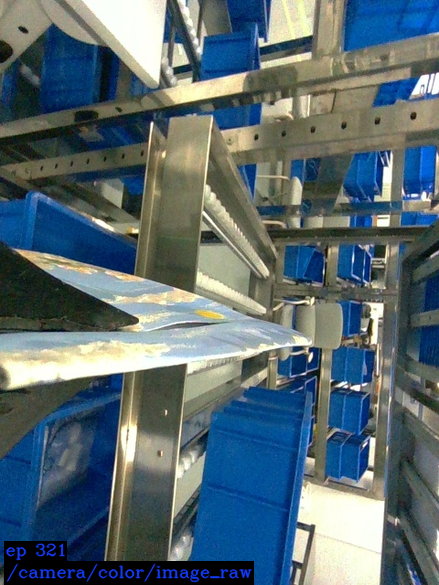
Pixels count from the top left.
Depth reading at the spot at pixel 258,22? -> 139.1 centimeters
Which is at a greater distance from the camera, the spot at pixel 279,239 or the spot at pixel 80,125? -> The spot at pixel 279,239
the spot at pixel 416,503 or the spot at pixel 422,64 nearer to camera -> The spot at pixel 422,64
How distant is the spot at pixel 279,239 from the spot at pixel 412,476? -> 80.9 centimeters
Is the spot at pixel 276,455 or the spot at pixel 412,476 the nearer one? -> The spot at pixel 276,455
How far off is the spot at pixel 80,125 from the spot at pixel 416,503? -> 133.2 centimeters
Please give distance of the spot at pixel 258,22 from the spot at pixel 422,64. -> 113.9 centimeters
